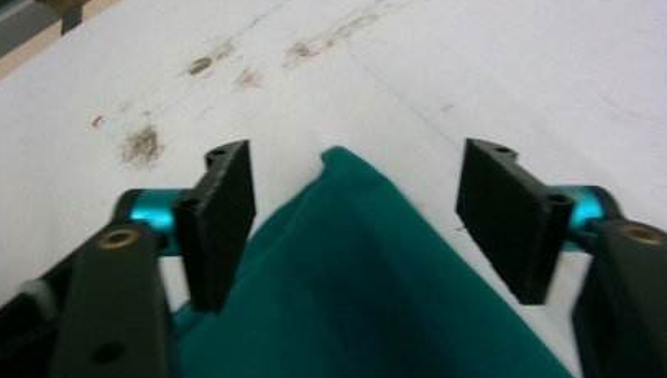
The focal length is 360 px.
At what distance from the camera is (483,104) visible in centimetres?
16.8

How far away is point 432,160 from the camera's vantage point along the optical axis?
16.1cm

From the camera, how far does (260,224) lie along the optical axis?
6.62 inches

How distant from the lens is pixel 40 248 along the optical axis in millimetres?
198

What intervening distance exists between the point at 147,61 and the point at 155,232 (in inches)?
8.97

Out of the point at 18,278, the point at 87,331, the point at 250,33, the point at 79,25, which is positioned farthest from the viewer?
the point at 79,25

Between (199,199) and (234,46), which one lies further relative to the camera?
(234,46)

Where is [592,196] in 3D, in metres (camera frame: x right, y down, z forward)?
(0.058, 0.002, 0.080)

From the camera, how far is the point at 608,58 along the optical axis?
16.2 cm

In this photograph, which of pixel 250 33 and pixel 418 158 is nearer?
pixel 418 158

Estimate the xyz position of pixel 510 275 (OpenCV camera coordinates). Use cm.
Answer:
(4.3, 2.1, 8.7)

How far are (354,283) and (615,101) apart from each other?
0.135 metres

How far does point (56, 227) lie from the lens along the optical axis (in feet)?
0.663

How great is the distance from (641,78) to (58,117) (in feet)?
1.130

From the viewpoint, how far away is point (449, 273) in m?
0.130

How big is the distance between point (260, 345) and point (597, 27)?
21.1 centimetres

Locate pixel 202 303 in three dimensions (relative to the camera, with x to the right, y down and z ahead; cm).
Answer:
(-3.0, 2.6, 8.2)

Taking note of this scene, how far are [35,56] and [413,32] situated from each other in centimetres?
32.1

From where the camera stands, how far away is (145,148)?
212mm

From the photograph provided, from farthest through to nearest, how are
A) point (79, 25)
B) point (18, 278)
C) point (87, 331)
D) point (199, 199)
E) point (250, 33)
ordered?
point (79, 25)
point (250, 33)
point (18, 278)
point (199, 199)
point (87, 331)

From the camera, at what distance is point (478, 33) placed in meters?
0.187

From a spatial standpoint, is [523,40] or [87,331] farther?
[523,40]

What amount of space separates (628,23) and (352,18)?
0.456 feet
